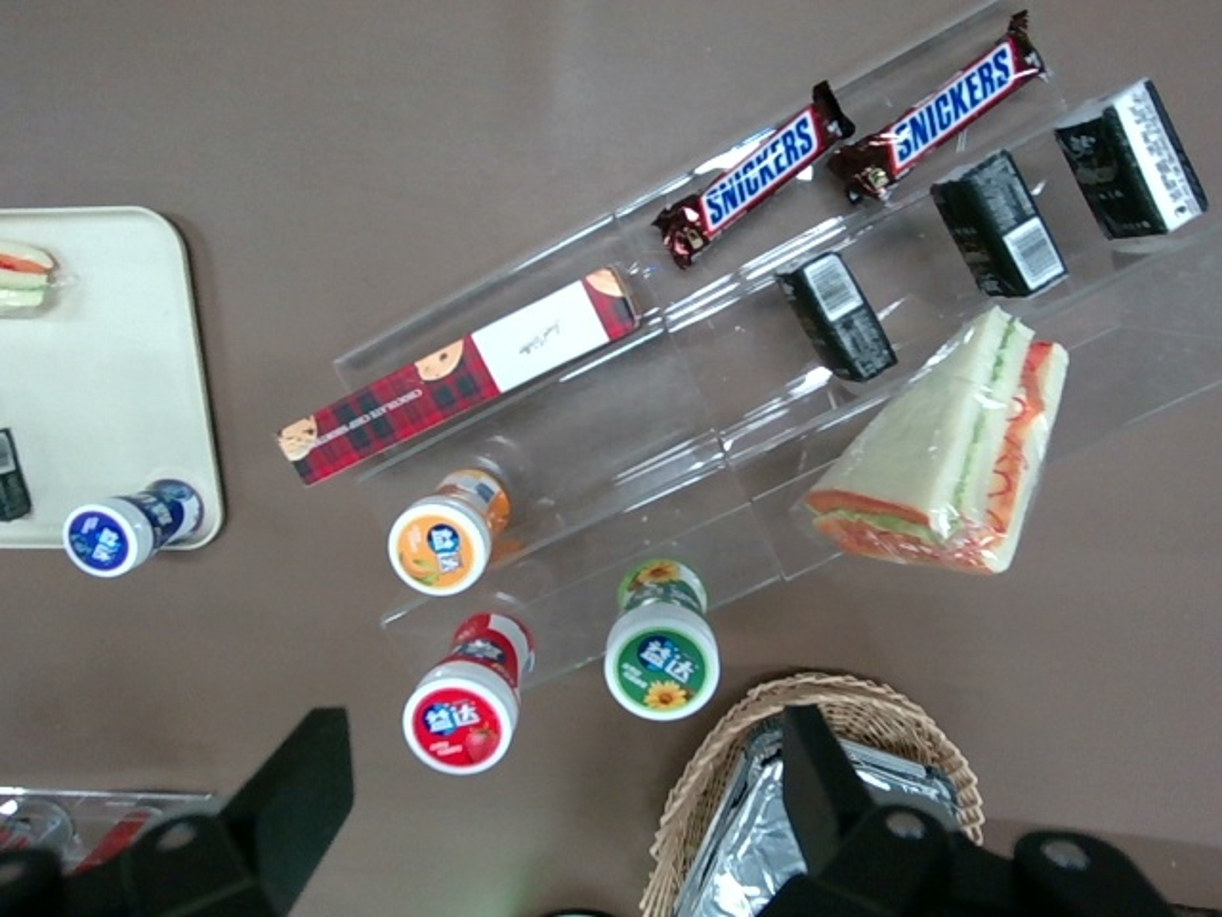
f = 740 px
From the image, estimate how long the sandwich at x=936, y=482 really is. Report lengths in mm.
142 mm.
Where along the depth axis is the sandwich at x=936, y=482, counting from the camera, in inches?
12.1 in.
